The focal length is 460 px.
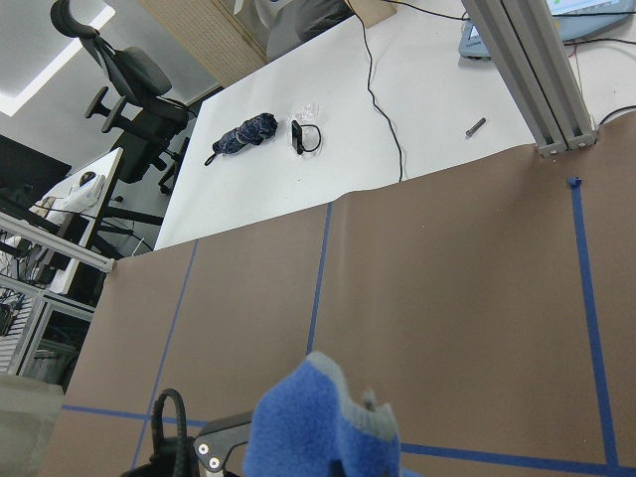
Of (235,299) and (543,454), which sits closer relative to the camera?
(543,454)

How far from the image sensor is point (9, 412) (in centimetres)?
149.9

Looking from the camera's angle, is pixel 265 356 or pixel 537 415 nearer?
pixel 537 415

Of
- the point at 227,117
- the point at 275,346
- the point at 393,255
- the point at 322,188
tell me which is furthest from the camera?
the point at 227,117

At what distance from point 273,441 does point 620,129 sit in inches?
22.86

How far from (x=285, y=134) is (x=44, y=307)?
116.4 centimetres

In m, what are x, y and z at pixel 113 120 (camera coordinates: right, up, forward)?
(-1.095, 0.620, 2.449)

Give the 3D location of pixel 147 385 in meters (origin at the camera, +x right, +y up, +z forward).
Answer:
(-0.363, -0.313, 0.971)

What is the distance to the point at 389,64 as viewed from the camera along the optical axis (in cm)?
108.9

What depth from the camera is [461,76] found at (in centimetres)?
92.5

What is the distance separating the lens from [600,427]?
1.486 ft

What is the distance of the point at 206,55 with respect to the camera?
107.04 inches

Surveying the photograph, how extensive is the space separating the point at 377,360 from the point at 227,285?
407mm

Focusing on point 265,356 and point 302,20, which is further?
point 302,20

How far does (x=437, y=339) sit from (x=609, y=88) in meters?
0.48

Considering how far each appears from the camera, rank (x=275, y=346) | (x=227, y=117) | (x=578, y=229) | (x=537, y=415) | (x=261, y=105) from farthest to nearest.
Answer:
1. (x=227, y=117)
2. (x=261, y=105)
3. (x=275, y=346)
4. (x=578, y=229)
5. (x=537, y=415)

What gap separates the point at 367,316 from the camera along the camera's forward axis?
688 mm

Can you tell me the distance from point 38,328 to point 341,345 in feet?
4.78

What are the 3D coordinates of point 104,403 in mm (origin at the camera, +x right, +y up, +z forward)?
(-487, -379, 1042)

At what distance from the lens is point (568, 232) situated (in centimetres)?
55.4

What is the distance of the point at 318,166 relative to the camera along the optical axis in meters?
1.09

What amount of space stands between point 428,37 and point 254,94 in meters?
0.61

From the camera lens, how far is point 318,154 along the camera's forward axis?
43.80 inches
